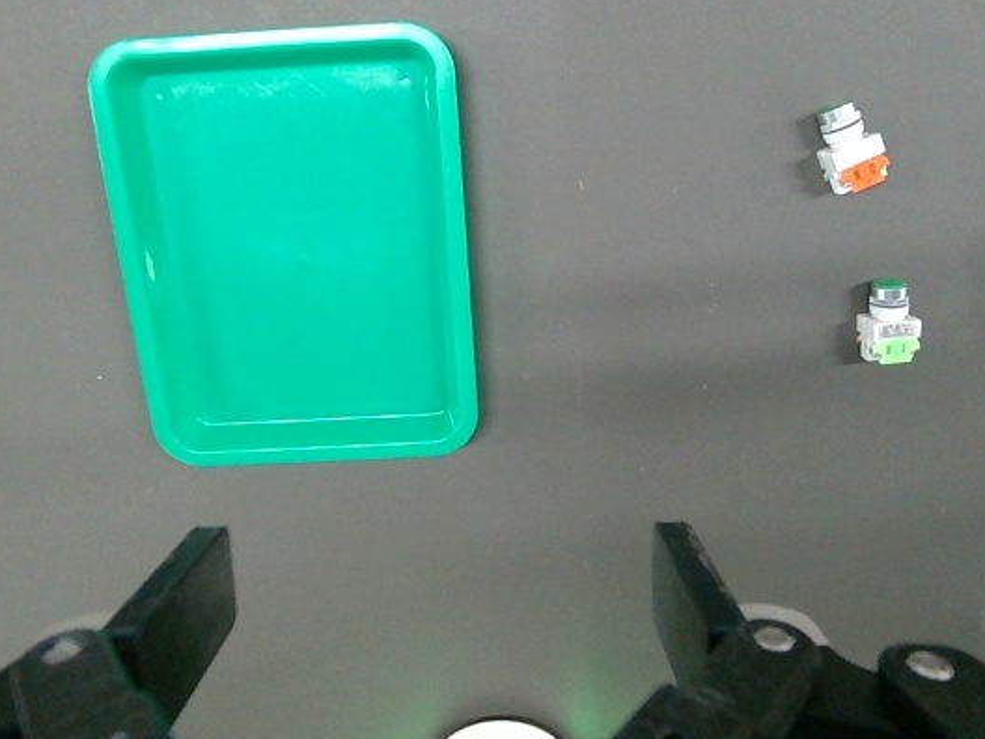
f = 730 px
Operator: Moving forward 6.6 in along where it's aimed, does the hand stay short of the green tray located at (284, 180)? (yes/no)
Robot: yes
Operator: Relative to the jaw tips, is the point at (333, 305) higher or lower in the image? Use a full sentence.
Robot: In the image, the point at (333, 305) appears higher than the jaw tips.
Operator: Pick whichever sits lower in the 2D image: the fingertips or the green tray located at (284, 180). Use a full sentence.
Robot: The fingertips are lower in the 2D image.
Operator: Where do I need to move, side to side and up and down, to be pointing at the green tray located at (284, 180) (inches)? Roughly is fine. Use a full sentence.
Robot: Pointing the fingers straight at the green tray located at (284, 180) calls for a shift of 6 in left and 5 in up.
